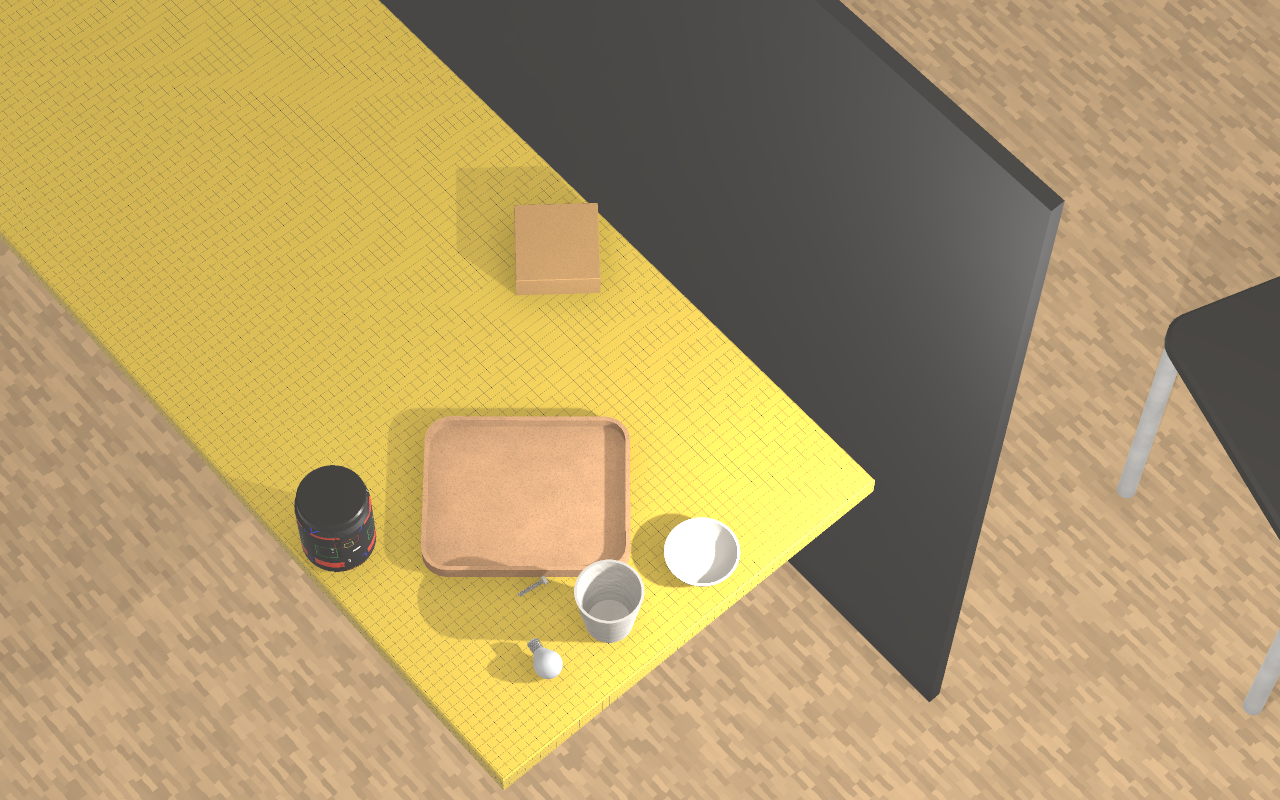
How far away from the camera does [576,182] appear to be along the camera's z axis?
403.5 cm

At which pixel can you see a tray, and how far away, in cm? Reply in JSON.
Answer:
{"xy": [525, 495], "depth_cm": 327.4}

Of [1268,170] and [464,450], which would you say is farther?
[1268,170]

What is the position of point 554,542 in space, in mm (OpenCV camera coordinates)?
(-95, 159, 3246)

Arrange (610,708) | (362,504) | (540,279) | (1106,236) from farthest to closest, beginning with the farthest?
(1106,236)
(610,708)
(540,279)
(362,504)

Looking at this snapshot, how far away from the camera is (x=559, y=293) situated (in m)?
3.403

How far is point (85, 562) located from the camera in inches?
168.14

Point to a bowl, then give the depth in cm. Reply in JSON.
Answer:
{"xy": [702, 551], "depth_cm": 324.2}

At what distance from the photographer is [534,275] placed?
3.379 metres

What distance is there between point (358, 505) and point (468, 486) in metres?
0.174

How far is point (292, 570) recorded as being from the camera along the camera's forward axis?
4.268 metres

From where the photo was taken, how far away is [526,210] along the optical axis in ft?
11.226

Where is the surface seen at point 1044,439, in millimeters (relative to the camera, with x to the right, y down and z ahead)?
(609, 59, 4386)

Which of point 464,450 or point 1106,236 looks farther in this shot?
point 1106,236

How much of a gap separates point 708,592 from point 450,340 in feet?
1.429

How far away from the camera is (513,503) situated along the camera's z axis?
10.725 ft

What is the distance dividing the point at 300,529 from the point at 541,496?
0.280 m

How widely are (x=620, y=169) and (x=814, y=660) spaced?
80.6 cm

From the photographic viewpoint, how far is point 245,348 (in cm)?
336.6
